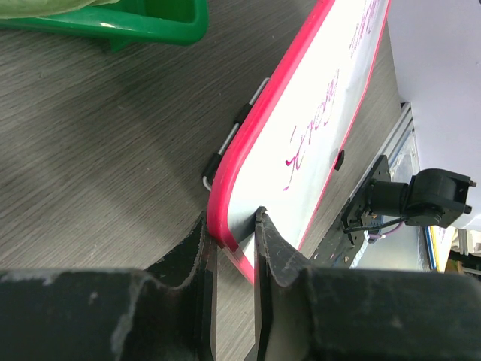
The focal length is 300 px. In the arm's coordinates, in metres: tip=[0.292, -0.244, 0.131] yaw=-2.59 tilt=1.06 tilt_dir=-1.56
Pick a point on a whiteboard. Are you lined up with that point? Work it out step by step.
Whiteboard: pixel (278, 163)
Going straight down, the gripper lands at: (134, 201)
Offset right in the image ≈ 0.017 m
Offset up in the image ≈ 0.028 m
Image right, in the arm's axes = (cos(yaw), sin(yaw)) = (cos(-2.59), sin(-2.59)) = (-0.852, -0.524)
Image up, in the arm's axes = (-sin(yaw), cos(yaw)) = (0.524, -0.852)
Move = offset right * image right + offset up * image up = 0.017 * (-0.852, -0.524) + 0.028 * (0.524, -0.852) = (0.000, -0.033) m
Target = tip + move = (0.292, -0.244) + (0.000, -0.033) = (0.292, -0.277) m
Distance to move = sqrt(0.000^2 + (-0.033)^2) = 0.033 m
Lined up (within 0.02 m)? 0.033 >= 0.02, so no
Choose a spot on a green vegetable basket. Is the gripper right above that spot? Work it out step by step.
Green vegetable basket: pixel (173, 22)
Going straight down, the gripper lands at: (134, 201)
Offset right in the image ≈ -0.003 m
Offset up in the image ≈ 0.117 m
Image right, in the arm's axes = (cos(yaw), sin(yaw)) = (cos(-2.59), sin(-2.59)) = (-0.852, -0.524)
Image up, in the arm's axes = (-sin(yaw), cos(yaw)) = (0.524, -0.852)
Move = offset right * image right + offset up * image up = -0.003 * (-0.852, -0.524) + 0.117 * (0.524, -0.852) = (0.064, -0.098) m
Target = tip + move = (0.292, -0.244) + (0.064, -0.098) = (0.356, -0.342) m
Distance to move = sqrt(0.064^2 + (-0.098)^2) = 0.117 m
Lined up (within 0.02 m)? 0.117 >= 0.02, so no
